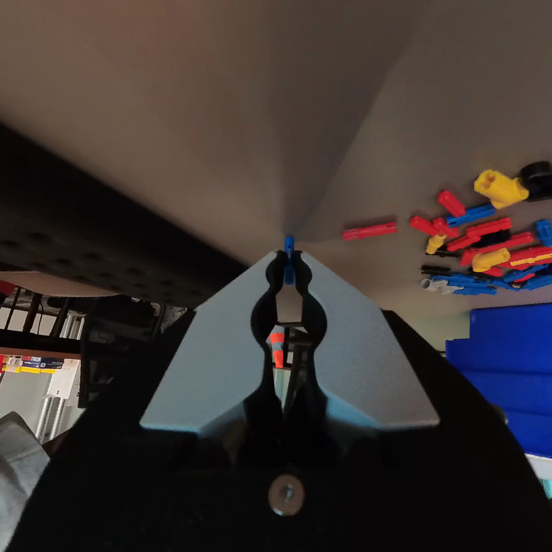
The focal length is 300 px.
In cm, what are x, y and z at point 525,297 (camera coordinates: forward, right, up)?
(20.6, 17.8, -1.5)

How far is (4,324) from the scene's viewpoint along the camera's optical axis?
3.22 meters

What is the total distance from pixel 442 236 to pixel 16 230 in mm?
174

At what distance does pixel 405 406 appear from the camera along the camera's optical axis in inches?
2.56

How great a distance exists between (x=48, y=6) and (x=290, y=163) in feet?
0.21

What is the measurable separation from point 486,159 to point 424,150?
0.02 meters

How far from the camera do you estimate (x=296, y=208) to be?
127mm

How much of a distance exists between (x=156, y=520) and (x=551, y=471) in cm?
27.5

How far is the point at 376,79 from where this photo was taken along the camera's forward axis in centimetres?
7.0

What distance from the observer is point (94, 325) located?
182.1 centimetres

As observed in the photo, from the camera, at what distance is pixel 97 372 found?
1848mm

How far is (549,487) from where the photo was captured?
1.90 m

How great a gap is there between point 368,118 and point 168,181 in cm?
7.6

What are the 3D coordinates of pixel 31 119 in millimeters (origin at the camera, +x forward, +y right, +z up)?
(97, -73, 46)

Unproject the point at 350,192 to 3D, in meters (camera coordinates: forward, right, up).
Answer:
(0.113, 0.028, 0.031)

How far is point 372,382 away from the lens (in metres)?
0.07

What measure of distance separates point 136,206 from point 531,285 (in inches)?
8.44

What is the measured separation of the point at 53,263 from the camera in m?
0.17
